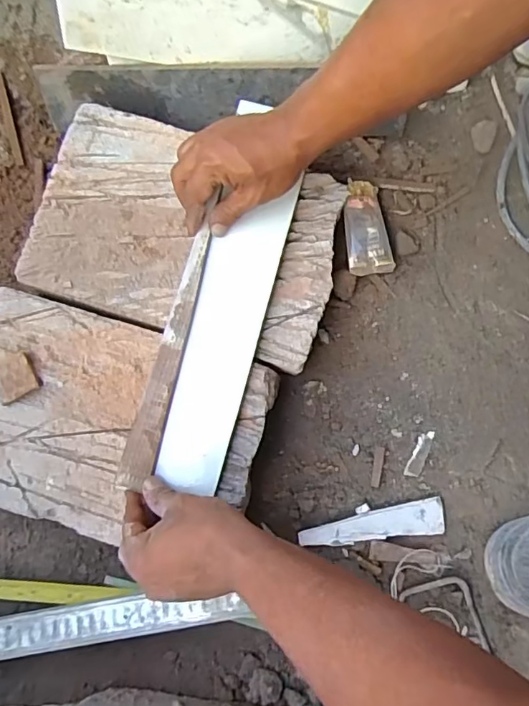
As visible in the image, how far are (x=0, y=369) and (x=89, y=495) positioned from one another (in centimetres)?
14.4

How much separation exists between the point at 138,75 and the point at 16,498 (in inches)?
17.31

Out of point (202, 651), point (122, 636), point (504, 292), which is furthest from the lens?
point (504, 292)

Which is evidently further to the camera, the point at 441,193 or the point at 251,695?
the point at 441,193

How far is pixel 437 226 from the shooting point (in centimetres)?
60.3

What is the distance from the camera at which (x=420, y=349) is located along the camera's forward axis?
581 millimetres

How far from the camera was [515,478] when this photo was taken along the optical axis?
21.40 inches

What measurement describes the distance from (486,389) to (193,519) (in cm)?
34.2

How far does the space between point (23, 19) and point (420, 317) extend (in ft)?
1.881

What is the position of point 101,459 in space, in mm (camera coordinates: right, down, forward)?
(-150, 98, 494)

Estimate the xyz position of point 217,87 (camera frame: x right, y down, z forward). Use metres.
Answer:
(-0.050, -0.281, 0.570)

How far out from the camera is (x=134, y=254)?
1.750ft

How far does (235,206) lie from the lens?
493mm

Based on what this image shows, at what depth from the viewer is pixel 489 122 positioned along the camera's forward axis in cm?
61.9

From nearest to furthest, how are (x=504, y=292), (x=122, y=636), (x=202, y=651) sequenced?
(x=122, y=636) < (x=202, y=651) < (x=504, y=292)

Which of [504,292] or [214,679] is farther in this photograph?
[504,292]

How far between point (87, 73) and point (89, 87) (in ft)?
0.047

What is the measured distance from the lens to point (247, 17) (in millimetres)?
528

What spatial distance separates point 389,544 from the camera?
1.767ft

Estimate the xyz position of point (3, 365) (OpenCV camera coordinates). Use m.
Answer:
(-0.243, 0.012, 0.500)

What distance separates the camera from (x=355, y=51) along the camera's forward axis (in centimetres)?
38.2

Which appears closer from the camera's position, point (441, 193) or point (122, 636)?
point (122, 636)

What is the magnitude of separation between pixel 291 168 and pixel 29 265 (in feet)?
0.911
